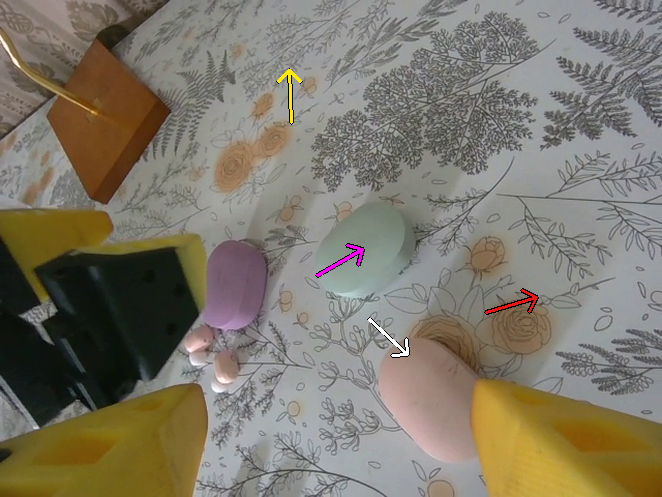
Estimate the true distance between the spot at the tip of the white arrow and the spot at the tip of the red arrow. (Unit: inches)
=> 2.7 in.
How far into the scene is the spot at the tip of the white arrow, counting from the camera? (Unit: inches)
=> 7.6 in.
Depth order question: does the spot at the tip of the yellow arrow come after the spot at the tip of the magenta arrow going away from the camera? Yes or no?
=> Yes.
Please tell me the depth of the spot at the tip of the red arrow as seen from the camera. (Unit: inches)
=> 7.6 in.
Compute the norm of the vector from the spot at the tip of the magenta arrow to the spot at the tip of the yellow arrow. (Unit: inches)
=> 7.4 in.
